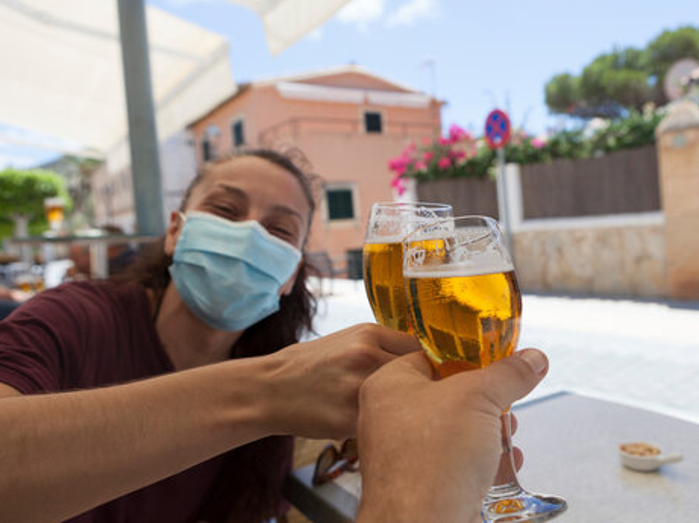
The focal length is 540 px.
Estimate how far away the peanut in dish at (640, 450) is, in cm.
107.6
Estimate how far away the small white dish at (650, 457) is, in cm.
103.5
